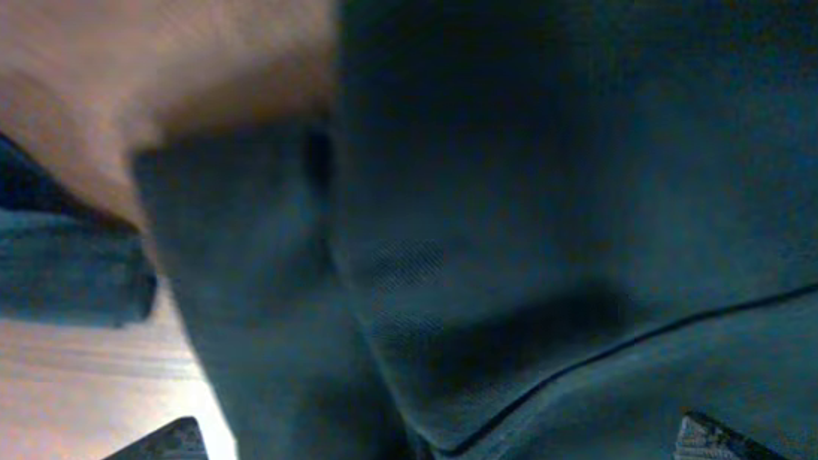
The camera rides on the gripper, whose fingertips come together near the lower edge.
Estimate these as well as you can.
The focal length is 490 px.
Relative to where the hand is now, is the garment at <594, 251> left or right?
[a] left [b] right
[b] right

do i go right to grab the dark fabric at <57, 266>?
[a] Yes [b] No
[b] No

